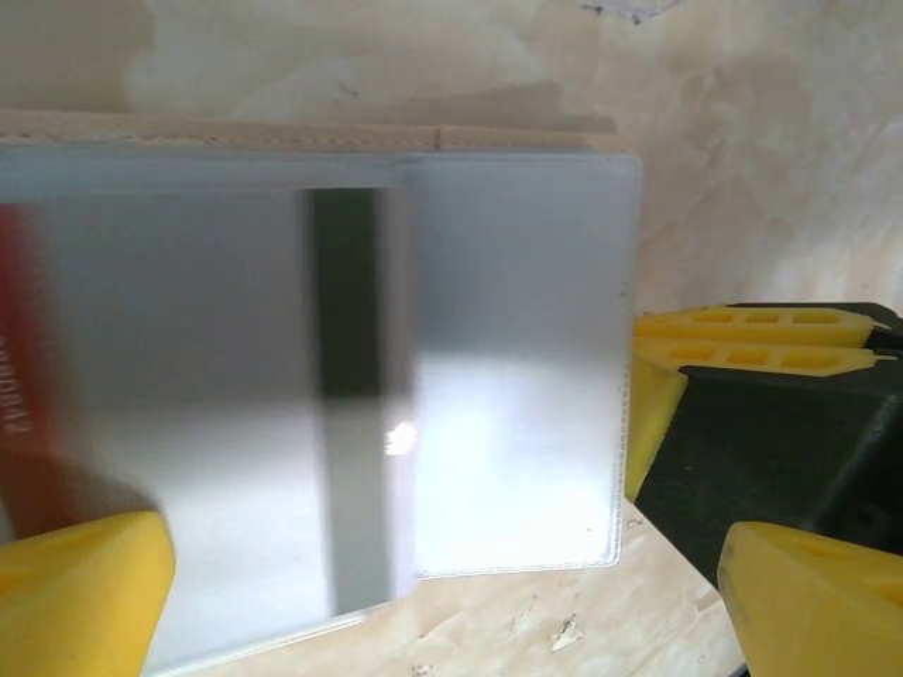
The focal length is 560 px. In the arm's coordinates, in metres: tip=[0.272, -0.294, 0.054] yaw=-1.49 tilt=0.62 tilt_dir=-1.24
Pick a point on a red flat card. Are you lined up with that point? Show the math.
Red flat card: at (20, 395)
Going straight down, the gripper lands at: (388, 490)
Gap right in the picture ~ -0.055 m
Gap up in the picture ~ 0.030 m
Picture right, in the arm's axes = (cos(yaw), sin(yaw)) = (cos(-1.49), sin(-1.49)) = (0.081, -0.997)
Picture up, in the arm's axes = (-sin(yaw), cos(yaw)) = (0.997, 0.081)
Move = gap right * picture right + gap up * picture up = -0.055 * (0.081, -0.997) + 0.030 * (0.997, 0.081) = (0.025, 0.057) m
Goal = tip + move = (0.272, -0.294) + (0.025, 0.057) = (0.297, -0.237) m
Length of the move = sqrt(0.025**2 + 0.057**2) = 0.062 m
Lined up (within 0.02 m)? 0.062 >= 0.02, so no
